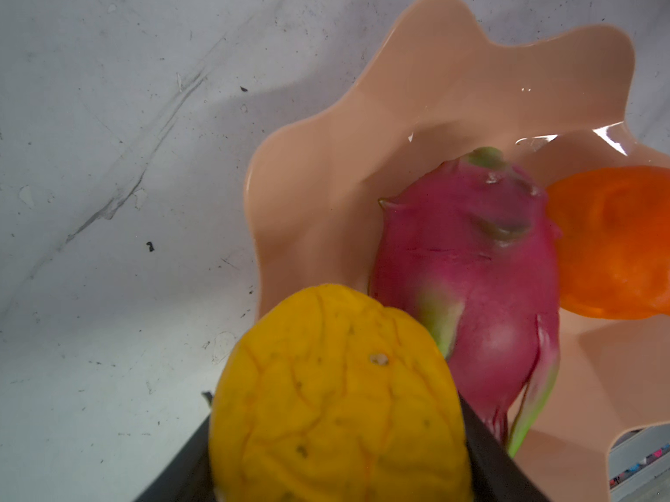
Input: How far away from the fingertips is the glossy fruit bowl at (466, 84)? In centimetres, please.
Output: roughly 15.5cm
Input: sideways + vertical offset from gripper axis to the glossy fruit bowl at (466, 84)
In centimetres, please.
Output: right by 6.7cm; up by 8.6cm
